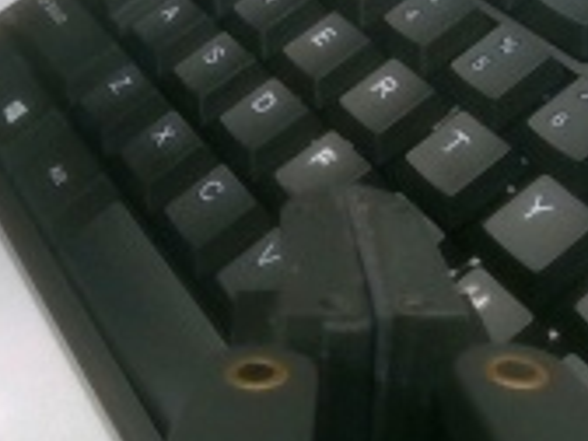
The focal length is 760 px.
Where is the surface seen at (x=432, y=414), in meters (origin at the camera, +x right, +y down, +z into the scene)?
(0.014, 0.019, 0.076)

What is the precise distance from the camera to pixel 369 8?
0.506ft

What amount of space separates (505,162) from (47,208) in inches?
3.42

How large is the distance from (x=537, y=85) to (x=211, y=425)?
0.10 meters

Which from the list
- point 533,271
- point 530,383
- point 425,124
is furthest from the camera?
point 425,124

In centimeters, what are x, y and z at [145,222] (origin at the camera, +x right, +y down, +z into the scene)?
(-2.9, 0.0, 14.6)

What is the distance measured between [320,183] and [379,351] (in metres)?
0.06

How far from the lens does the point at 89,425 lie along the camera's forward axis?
0.14m

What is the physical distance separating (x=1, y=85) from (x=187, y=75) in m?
0.05

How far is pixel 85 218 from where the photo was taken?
0.14m

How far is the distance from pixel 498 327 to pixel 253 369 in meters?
0.06

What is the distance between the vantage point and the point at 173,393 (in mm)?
116

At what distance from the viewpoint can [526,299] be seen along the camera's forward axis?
118mm

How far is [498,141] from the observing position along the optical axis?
129 mm

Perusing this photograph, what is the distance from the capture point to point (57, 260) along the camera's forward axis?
144mm

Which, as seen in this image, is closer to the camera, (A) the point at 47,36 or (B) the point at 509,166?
(B) the point at 509,166

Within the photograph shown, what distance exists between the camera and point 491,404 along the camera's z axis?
6.5cm

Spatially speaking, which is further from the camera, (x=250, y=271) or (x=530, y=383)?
(x=250, y=271)

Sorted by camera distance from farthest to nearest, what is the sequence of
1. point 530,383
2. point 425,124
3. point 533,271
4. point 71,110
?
point 71,110 → point 425,124 → point 533,271 → point 530,383

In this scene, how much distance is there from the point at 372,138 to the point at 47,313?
0.250ft

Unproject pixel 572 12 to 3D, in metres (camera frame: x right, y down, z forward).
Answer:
(0.051, -0.038, 0.138)

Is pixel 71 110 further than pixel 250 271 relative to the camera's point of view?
Yes

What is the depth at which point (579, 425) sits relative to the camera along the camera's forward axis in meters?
0.06
